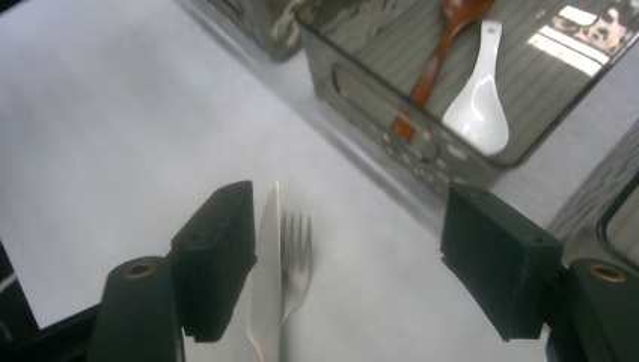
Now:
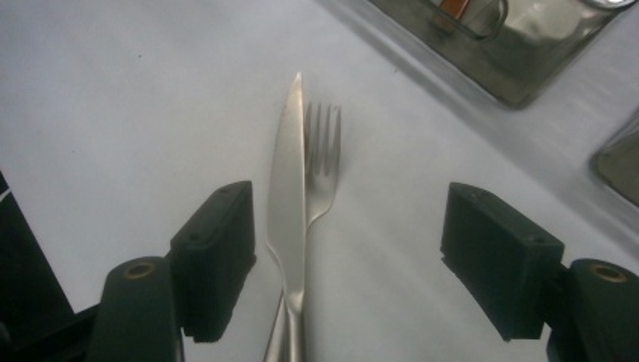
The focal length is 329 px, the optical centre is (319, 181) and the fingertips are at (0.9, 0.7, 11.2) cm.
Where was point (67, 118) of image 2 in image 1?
[72, 210]
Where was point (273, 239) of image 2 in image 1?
[252, 334]
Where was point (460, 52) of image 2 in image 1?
[411, 164]
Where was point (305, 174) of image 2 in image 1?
[281, 269]
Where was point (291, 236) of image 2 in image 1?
[268, 330]
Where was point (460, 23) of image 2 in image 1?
[408, 144]
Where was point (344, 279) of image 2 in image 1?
out of view
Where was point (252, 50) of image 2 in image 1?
[238, 153]
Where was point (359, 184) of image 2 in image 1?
[331, 279]
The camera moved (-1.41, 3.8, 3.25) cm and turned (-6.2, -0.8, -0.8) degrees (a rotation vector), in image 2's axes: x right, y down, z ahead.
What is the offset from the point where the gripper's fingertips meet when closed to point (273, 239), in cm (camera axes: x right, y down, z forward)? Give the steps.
In image 1: (252, 334)
Lens distortion: small
With the camera's turn undone = (252, 334) rotated by (6.2, 0.8, 0.8) degrees = (258, 291)
Disparity in y = 291 - 239 = 52 px
Pixels from centre = 291 - 181 = 110 px
Depth = (focal length · move down - pixels from centre · move ahead) / disparity = (329 · 3.8 - 110 · 3.25) / 52 = (1250.2 - 357.5) / 52 = 892.7 / 52 = 17.2 cm
Right of the camera = (x - centre x) · depth / focal length = (273 - 319) · 17.2 / 329 = -2.4 cm
Down from the camera = (y - centre y) · depth / focal length = (239 - 181) · 17.2 / 329 = 3.0 cm
From the fingertips = (right, down, depth) - fingertips = (-2.4, 3.0, 17.2) - (0.9, 0.7, 11.2) = (-3.3, 2.3, 6.0) cm
Would the fingertips close on that exact spot? no
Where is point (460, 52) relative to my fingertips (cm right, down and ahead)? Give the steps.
In image 1: (411, 164)
Lens distortion: small
With the camera's turn undone = (411, 164) rotated by (6.2, 0.8, 0.8) degrees = (418, 129)
Disparity in y = 129 - 52 = 77 px
Pixels from centre = 129 - 181 = -52 px
Depth = (focal length · move down - pixels from centre · move ahead) / disparity = (329 · 3.8 - (-52) · 3.25) / 77 = (1250.2 - (-169)) / 77 = 1419.2 / 77 = 18.4 cm
Right of the camera = (x - centre x) · depth / focal length = (460 - 319) · 18.4 / 329 = 7.9 cm
Down from the camera = (y - centre y) · depth / focal length = (52 - 181) · 18.4 / 329 = -7.2 cm
From the fingertips = (right, down, depth) - fingertips = (7.9, -7.2, 18.4) - (0.9, 0.7, 11.2) = (7.0, -7.9, 7.2) cm
Would the fingertips close on that exact spot? no
